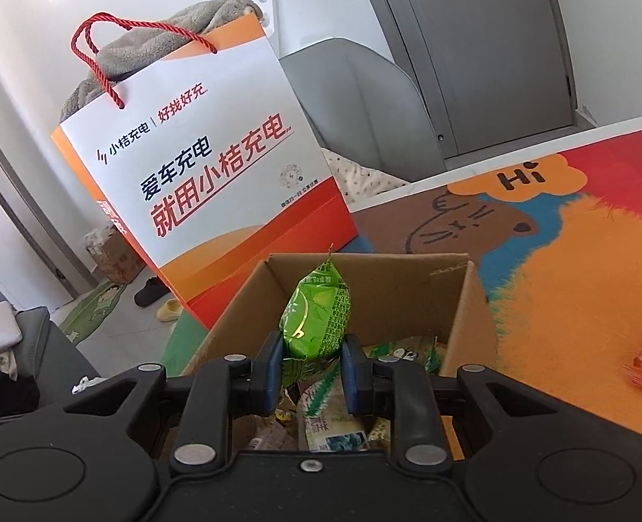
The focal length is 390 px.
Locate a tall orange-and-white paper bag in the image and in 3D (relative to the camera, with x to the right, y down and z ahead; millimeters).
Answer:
(205,173), at (-101, -76, 330)

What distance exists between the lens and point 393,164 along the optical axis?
2.901 feet

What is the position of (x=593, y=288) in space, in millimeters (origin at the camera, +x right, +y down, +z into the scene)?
(217, 24, 259)

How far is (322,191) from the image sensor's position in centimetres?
40.5

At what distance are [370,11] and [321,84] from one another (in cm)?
97.6

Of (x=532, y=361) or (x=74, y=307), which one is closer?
(x=532, y=361)

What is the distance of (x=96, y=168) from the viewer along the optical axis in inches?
10.94

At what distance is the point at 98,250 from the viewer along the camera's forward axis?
2.237 m

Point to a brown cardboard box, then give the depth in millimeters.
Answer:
(406,289), 243 millimeters

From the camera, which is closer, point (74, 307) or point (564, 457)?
point (564, 457)

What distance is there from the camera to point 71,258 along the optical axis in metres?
2.381

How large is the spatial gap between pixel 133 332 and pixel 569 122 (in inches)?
98.92

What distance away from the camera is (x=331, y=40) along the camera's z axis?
0.819 metres

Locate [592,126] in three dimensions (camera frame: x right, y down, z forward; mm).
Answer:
(1292, -621, 1464)

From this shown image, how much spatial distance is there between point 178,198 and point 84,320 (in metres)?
2.405

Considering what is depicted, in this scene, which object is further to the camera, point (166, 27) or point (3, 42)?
point (3, 42)

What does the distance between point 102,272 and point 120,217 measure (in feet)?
7.945

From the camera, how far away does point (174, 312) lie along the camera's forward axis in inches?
70.36

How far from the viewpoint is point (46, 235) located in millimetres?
2185

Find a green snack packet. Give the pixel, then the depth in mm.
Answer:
(316, 315), 139 mm
